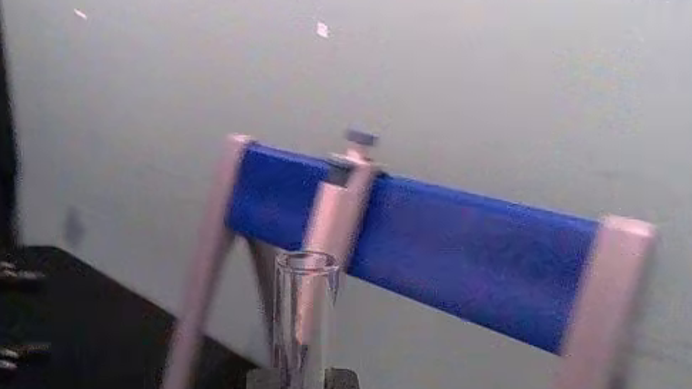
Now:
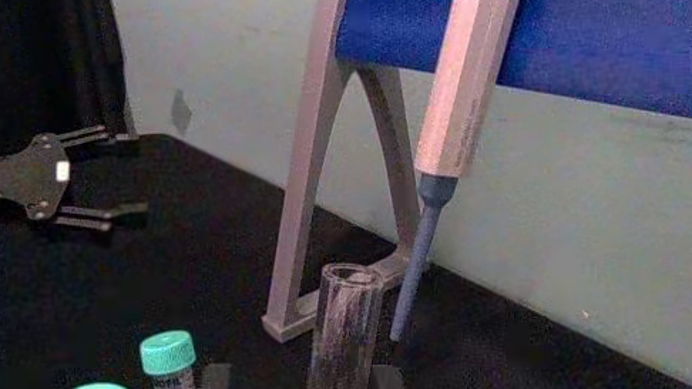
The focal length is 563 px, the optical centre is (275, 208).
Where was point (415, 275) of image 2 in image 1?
out of view
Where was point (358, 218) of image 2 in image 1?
[238, 347]
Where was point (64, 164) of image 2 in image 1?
out of view
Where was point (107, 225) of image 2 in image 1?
[12, 364]
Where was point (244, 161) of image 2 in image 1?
[133, 283]
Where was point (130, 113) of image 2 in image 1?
[19, 222]
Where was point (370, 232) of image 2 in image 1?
[247, 360]
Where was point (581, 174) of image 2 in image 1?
[415, 328]
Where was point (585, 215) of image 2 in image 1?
[419, 361]
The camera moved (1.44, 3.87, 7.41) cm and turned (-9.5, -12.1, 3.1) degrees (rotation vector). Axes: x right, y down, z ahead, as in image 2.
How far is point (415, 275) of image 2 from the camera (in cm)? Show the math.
Match in image 1: out of view, so can't triangulate
Depth by eye ≈ 29.0 cm
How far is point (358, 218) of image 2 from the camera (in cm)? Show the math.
Match in image 1: (238, 347)
Lens distortion: small
Corrected for the turn = (238, 347) rotated by (9.5, 12.1, -3.1) degrees = (362, 250)
Disparity in y = 250 - 218 = 32 px
Pixels from centre = 250 - 208 = 42 px
Depth = (focal length × move down - pixels from centre × move ahead) / disparity = (563 × 3.87 - 42 × 7.41) / 32 = (2178.81 - 311.22) / 32 = 1867.59 / 32 = 58.4 cm
